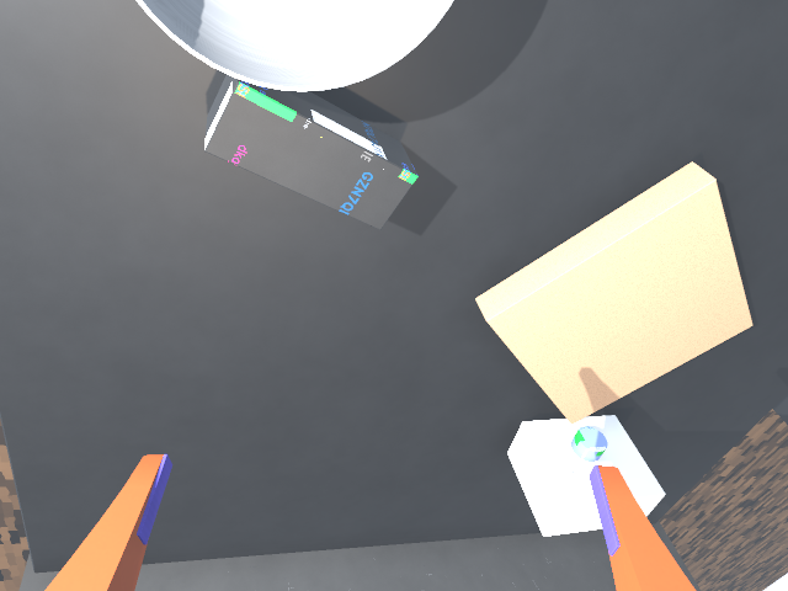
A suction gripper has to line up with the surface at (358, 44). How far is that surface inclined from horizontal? 71 deg
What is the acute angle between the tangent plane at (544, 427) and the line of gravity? 0 deg
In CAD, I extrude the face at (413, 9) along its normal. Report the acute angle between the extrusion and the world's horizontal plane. 15 deg
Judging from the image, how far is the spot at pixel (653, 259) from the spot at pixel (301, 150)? 33.4cm
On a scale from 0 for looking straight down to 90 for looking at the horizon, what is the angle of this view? 42 deg
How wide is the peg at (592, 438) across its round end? 3.6cm
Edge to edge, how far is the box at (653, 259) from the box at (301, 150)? 16.1cm
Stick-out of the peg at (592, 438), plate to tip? 1.9cm
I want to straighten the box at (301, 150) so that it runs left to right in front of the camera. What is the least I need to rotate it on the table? 34 deg
